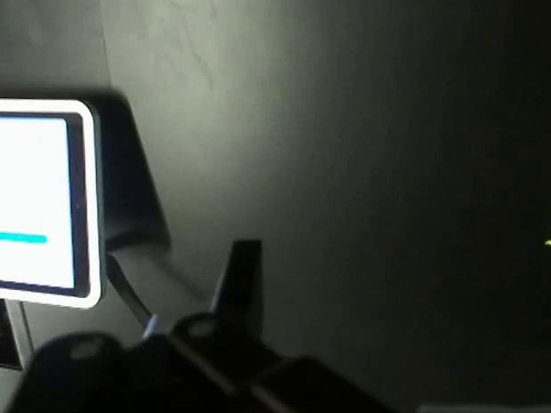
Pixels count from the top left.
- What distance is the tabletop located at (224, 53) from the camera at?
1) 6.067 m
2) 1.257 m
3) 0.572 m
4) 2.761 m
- 3
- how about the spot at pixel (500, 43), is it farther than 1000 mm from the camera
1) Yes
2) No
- 2
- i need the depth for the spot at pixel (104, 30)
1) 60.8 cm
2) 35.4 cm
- 1
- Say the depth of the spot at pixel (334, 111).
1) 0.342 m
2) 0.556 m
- 2
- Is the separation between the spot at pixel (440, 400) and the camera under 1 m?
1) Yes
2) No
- 1
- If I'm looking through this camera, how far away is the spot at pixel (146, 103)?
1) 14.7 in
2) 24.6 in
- 2
